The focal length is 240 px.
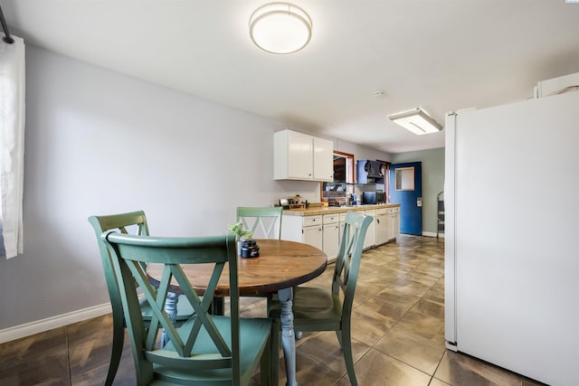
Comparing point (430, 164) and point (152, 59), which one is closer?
point (152, 59)

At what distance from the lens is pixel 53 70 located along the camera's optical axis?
2.07 m

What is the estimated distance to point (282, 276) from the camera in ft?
3.86

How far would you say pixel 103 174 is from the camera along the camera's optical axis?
229cm

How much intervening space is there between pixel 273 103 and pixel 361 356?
9.36 ft

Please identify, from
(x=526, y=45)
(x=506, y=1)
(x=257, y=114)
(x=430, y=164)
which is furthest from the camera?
(x=430, y=164)

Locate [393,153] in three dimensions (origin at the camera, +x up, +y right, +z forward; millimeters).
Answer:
(1180, 3098, 7172)

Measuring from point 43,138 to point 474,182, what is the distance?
3366 mm

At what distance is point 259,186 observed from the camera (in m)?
3.66

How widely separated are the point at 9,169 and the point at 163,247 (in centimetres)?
194

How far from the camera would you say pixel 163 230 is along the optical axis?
2.69m

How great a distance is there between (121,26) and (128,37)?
0.12 meters

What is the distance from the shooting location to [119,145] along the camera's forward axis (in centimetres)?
238

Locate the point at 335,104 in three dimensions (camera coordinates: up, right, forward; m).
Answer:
(1.18, 0.61, 3.21)

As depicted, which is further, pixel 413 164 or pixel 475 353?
pixel 413 164

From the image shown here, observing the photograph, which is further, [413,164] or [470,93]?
[413,164]

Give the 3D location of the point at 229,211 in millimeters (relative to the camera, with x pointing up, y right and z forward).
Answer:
(-244, -812, 3266)

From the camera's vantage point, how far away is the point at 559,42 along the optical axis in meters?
1.88

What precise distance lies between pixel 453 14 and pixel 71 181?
3.24 meters

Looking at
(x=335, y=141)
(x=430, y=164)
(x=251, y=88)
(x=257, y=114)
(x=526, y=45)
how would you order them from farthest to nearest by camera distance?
(x=430, y=164) > (x=335, y=141) > (x=257, y=114) > (x=251, y=88) > (x=526, y=45)

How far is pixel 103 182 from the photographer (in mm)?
2293

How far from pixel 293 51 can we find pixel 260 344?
70.1 inches

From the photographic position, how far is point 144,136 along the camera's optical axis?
100 inches
